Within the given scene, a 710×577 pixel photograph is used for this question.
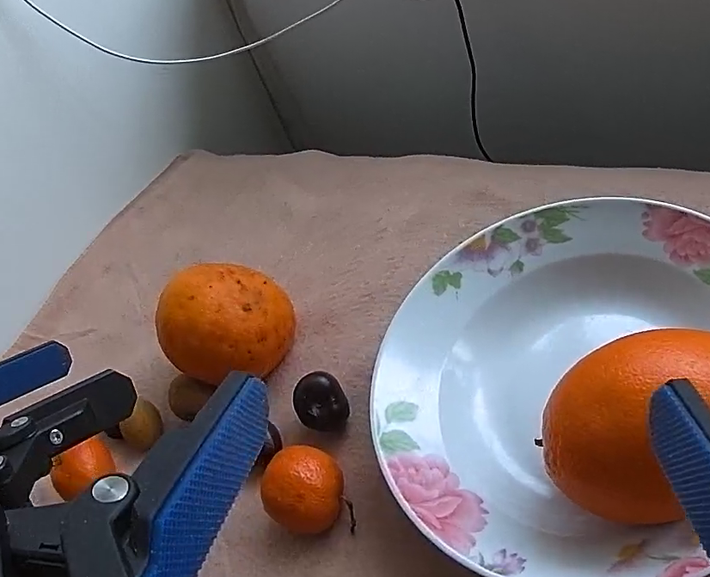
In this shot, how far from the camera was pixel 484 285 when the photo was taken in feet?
0.78

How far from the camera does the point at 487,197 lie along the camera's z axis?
305 mm

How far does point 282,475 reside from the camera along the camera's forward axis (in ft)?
0.65

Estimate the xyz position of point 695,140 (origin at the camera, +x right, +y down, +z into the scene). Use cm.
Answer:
(27.9, -12.0, 35.9)

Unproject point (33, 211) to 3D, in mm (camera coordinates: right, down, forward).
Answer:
(-278, -56, 388)

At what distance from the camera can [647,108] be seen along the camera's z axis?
1.193 ft

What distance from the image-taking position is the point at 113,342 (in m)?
0.35

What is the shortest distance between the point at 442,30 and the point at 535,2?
0.292 ft

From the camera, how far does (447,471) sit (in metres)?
0.19

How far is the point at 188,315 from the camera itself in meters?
0.25

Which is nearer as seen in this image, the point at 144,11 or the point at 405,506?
the point at 405,506

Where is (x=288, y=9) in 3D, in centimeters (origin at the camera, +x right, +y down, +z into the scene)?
(-7.7, -27.6, 48.1)

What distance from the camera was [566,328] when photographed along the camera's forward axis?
223 mm

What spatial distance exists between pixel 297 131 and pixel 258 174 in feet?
0.70

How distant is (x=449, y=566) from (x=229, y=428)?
0.12m

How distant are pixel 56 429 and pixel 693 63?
17.55 inches

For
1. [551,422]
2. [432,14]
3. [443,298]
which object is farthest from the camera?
[432,14]

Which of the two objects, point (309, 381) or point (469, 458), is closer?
point (469, 458)

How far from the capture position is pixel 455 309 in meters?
0.23

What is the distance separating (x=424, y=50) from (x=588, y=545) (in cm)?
41.5

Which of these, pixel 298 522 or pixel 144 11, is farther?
pixel 144 11

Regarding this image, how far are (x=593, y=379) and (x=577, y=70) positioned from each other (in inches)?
12.75

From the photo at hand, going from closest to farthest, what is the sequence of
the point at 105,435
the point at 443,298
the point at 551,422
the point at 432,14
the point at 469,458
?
the point at 551,422 → the point at 469,458 → the point at 443,298 → the point at 105,435 → the point at 432,14
